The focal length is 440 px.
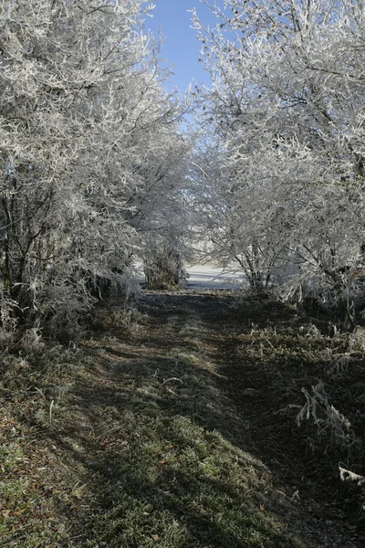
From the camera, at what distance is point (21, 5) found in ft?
15.4

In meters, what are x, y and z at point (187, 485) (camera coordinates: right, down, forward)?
(0.04, 1.77, 3.68)

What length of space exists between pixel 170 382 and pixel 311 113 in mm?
4404

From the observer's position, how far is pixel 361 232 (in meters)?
5.69

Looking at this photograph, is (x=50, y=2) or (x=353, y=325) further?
(x=353, y=325)

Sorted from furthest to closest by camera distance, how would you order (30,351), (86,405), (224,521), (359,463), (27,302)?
1. (27,302)
2. (30,351)
3. (86,405)
4. (359,463)
5. (224,521)

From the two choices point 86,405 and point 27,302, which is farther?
point 27,302

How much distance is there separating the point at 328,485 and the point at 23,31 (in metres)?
5.72

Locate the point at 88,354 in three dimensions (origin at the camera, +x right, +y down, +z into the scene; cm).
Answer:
(-149, 127, 692)

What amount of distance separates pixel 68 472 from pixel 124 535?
0.99 m

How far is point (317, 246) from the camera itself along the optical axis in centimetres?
690

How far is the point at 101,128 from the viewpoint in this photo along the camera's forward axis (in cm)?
545

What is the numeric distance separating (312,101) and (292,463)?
192 inches

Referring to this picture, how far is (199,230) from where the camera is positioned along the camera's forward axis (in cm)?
1326

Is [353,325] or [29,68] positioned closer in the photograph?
[29,68]

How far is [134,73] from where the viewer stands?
7695mm

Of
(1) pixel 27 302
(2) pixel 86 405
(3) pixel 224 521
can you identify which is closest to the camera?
(3) pixel 224 521

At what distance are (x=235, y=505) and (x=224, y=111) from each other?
6.80 metres

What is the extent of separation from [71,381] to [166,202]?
630 cm

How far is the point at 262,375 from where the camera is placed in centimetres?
678

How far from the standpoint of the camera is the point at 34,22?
482cm

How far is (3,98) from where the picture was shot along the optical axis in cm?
499

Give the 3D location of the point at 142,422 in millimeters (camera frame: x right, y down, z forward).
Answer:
(-427, 1594, 4715)
